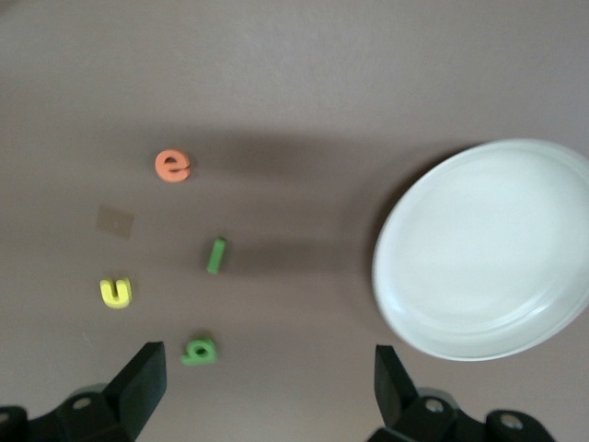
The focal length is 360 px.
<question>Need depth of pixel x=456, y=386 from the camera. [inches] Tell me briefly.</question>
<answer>14.3 inches or so.</answer>
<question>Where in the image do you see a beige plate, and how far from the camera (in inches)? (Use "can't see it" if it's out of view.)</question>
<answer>x=489, y=250, 12.2 inches</answer>
